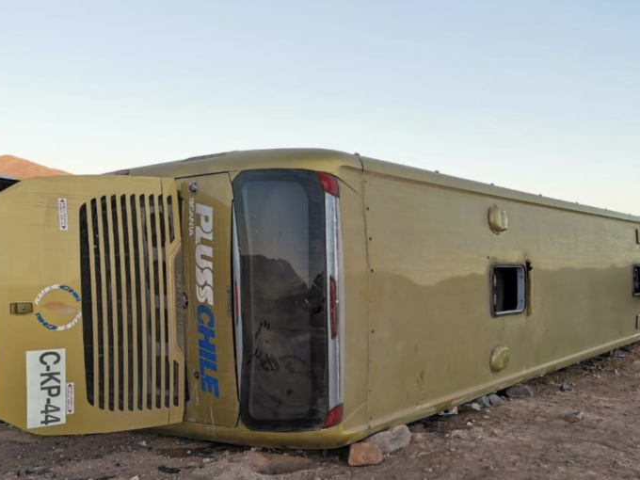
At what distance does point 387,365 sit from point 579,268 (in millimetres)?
3677

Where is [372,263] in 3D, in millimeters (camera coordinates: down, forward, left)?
(158, 3923, -359)

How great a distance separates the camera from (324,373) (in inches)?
144

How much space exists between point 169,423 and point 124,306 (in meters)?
0.85

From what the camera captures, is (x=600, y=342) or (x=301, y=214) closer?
(x=301, y=214)

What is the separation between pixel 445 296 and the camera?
180 inches

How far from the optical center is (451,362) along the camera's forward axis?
183 inches

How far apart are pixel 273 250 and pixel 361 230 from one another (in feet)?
2.01

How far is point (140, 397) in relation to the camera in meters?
3.76

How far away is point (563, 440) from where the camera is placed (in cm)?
458

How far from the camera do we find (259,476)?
358cm

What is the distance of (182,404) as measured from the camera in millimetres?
3909

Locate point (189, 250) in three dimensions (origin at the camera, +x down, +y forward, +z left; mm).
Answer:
(72, 3912, 869)

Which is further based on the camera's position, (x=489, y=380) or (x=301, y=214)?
(x=489, y=380)

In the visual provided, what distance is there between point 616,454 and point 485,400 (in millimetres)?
1377

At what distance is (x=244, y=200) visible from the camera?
12.3ft

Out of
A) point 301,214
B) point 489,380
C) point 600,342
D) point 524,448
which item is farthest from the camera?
point 600,342

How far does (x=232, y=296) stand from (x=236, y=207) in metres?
0.58

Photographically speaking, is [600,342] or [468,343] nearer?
[468,343]

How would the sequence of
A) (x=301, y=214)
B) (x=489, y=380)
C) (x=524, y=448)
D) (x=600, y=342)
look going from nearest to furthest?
1. (x=301, y=214)
2. (x=524, y=448)
3. (x=489, y=380)
4. (x=600, y=342)

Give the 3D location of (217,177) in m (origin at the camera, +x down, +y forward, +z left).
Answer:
(-0.41, 3.86, 0.67)

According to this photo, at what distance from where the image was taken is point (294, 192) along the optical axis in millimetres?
3697

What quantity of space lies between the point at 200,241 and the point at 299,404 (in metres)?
1.25
